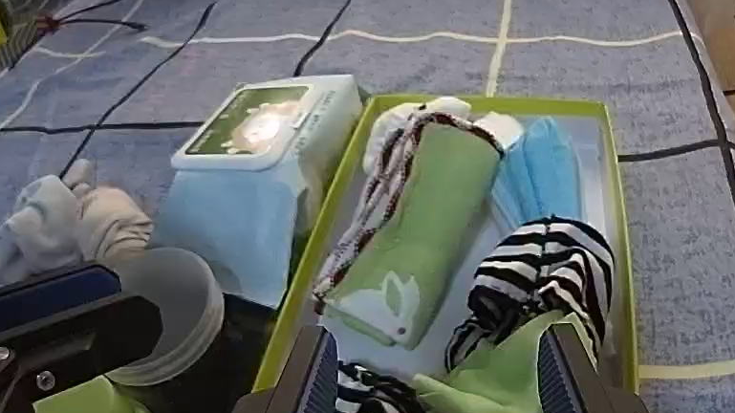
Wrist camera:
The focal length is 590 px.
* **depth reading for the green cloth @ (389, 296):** 10.3 inches
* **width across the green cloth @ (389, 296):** 1.5 inches
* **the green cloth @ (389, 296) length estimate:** 4.3 inches
